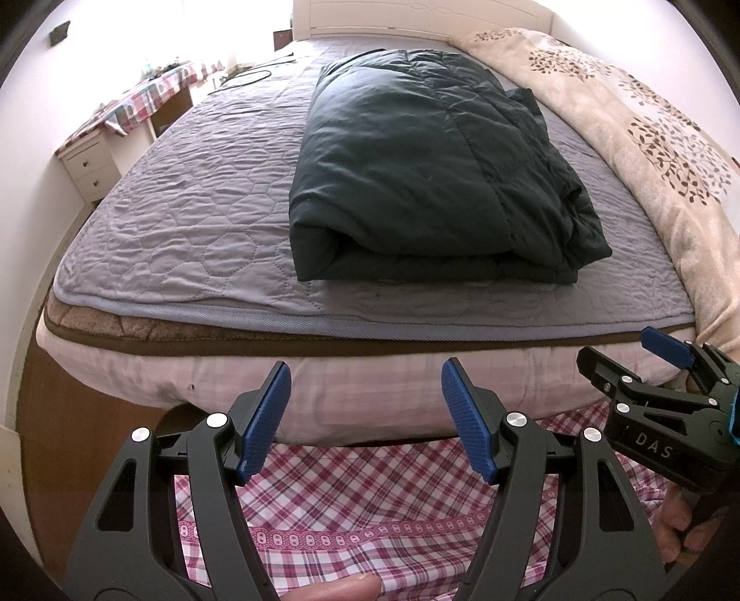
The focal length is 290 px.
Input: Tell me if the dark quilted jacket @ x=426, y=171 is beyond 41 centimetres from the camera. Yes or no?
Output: no
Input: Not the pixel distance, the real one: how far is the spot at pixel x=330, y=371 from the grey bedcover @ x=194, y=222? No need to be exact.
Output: approx. 21 centimetres
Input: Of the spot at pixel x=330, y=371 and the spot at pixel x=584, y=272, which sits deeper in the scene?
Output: the spot at pixel x=584, y=272
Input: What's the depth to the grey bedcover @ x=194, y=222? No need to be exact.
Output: approx. 25 centimetres
